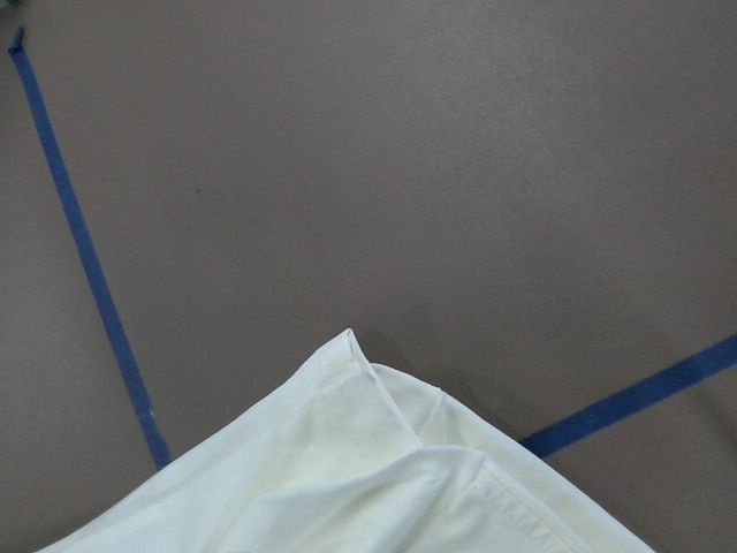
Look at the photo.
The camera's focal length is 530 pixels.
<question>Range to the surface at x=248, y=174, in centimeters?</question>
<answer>27.8</answer>
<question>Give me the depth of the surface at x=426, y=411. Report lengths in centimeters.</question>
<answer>22.4</answer>
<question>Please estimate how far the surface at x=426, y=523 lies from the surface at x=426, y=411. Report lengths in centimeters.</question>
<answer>4.4</answer>
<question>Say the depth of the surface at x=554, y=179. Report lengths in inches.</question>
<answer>9.2</answer>
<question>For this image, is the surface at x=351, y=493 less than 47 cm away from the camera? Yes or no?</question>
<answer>Yes</answer>
